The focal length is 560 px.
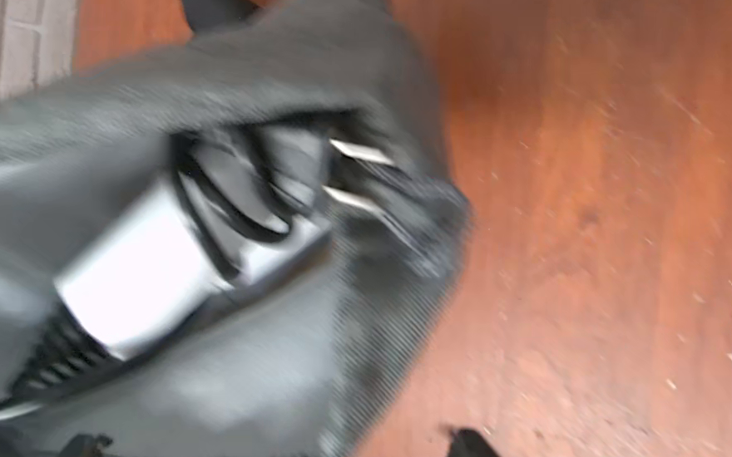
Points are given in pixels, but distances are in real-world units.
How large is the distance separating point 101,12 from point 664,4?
1.585 ft

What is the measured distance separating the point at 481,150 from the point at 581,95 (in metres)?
0.057

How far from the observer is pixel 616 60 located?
0.947 feet

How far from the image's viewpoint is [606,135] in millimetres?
294

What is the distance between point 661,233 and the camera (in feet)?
0.942

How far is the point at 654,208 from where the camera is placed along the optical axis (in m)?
0.287

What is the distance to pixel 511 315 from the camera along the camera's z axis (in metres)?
0.325

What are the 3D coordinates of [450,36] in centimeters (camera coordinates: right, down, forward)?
(4.7, -10.6, 33.0)

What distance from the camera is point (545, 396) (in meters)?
0.320

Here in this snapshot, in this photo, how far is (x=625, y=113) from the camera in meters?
0.289

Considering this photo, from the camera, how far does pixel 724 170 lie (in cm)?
27.3

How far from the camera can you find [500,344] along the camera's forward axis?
1.083 ft

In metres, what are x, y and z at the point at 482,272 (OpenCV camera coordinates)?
(0.061, 0.020, 0.331)

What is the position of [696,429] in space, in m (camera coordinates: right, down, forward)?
(0.142, 0.080, 0.288)
